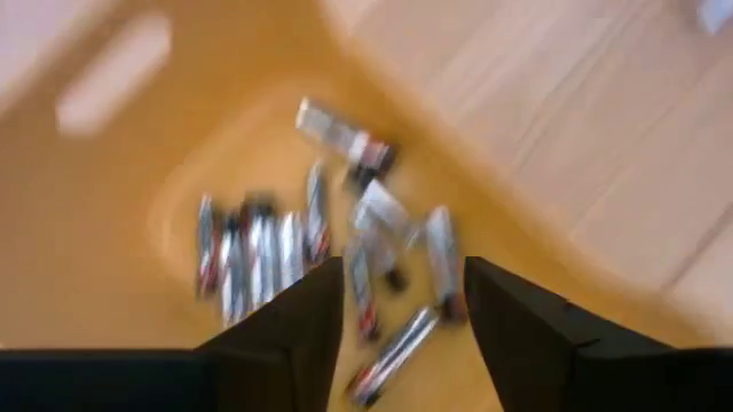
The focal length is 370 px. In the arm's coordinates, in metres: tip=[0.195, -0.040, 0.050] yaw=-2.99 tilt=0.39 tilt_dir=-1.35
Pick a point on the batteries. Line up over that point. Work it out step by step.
Batteries: pixel (309, 247)
Going straight down, the gripper lands at: (395, 256)
Gap right in the picture ≈ -0.039 m
Gap up in the picture ≈ 0.004 m
Picture right, in the arm's axes = (cos(yaw), sin(yaw)) = (cos(-2.99), sin(-2.99)) = (-0.989, -0.151)
Picture up, in the arm's axes = (-sin(yaw), cos(yaw)) = (0.151, -0.989)
Move = gap right × picture right + gap up × picture up = -0.039 × (-0.989, -0.151) + 0.004 × (0.151, -0.989) = (0.039, 0.002) m
Target = tip + move = (0.195, -0.040) + (0.039, 0.002) = (0.234, -0.038) m
Distance to move = √(0.039² + 0.002²) = 0.039 m
Already lined up (within 0.02 m)? 0.039 ≥ 0.02, so no
